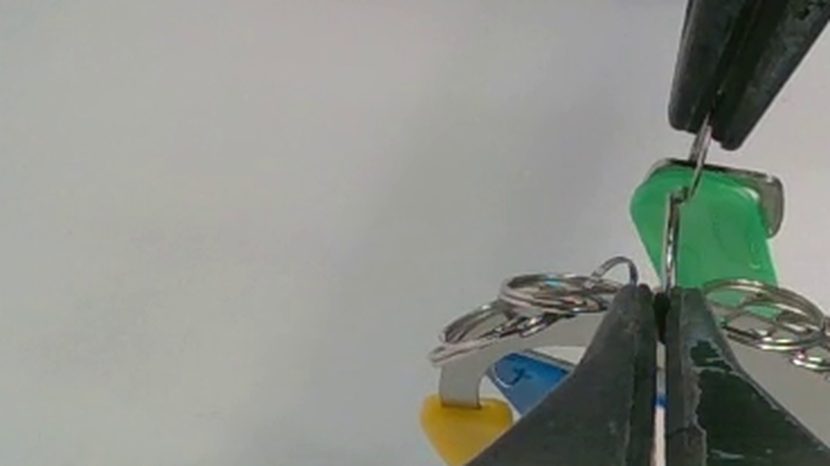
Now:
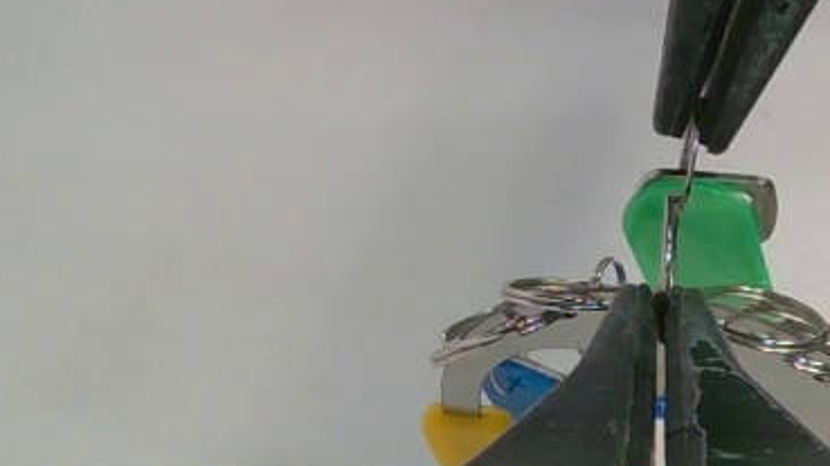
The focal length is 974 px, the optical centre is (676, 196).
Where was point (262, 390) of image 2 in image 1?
[271, 362]
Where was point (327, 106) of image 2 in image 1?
[343, 79]
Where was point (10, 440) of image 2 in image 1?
[17, 403]
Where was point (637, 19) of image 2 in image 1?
[658, 0]
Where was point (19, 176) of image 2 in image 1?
[31, 139]
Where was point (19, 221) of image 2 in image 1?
[30, 184]
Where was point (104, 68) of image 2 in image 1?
[119, 33]
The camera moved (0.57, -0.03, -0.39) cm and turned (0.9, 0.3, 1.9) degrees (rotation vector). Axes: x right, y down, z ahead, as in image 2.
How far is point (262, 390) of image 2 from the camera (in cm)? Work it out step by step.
In image 1: (271, 362)
Lens distortion: small
Corrected for the turn = (271, 362) rotated by (-0.9, -0.3, -1.9) degrees = (270, 392)
Shift in x = 270 - 262 = 8 px, too small to triangulate
Depth ≈ 41.8 cm
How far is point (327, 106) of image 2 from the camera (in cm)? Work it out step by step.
In image 1: (343, 79)
Lens distortion: small
Corrected for the turn = (343, 79) rotated by (-0.9, -0.3, -1.9) degrees = (334, 105)
Shift in x = 334 - 327 = 7 px, too small to triangulate
Depth ≈ 52.1 cm
